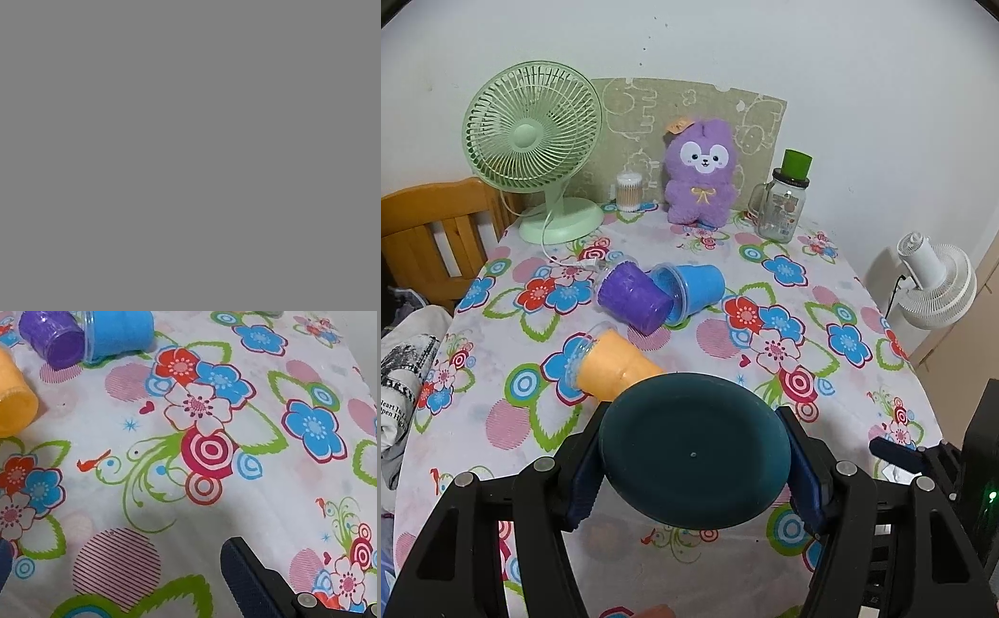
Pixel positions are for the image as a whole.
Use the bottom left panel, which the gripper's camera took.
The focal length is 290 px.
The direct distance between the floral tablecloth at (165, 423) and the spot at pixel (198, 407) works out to 3.9 centimetres.
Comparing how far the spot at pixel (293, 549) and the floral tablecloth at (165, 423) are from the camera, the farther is the floral tablecloth at (165, 423).
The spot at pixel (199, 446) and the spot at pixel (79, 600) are 15.4 centimetres apart.
